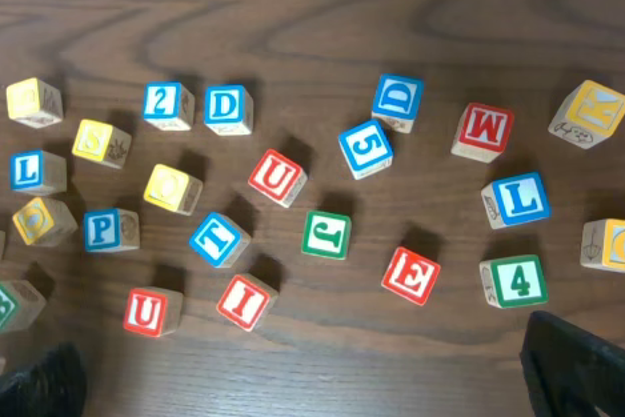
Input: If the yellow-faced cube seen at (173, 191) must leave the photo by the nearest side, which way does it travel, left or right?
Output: Left.
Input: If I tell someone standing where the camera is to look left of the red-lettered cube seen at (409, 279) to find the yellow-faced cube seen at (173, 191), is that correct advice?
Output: Yes.
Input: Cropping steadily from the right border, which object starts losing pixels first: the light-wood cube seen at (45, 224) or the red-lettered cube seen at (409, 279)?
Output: The red-lettered cube.
